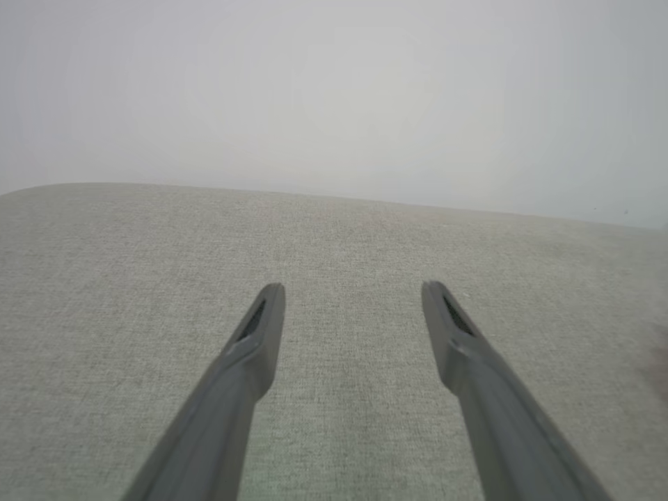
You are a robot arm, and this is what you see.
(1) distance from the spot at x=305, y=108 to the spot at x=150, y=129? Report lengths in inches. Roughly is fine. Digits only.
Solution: 9
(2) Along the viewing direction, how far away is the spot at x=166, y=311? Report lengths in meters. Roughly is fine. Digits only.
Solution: 0.22
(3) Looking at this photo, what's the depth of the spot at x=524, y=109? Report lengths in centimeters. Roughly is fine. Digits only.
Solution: 49
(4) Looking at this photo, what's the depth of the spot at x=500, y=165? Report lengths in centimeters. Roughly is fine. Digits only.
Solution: 54
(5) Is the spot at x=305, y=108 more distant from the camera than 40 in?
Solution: no
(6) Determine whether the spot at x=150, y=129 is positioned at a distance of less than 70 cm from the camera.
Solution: yes
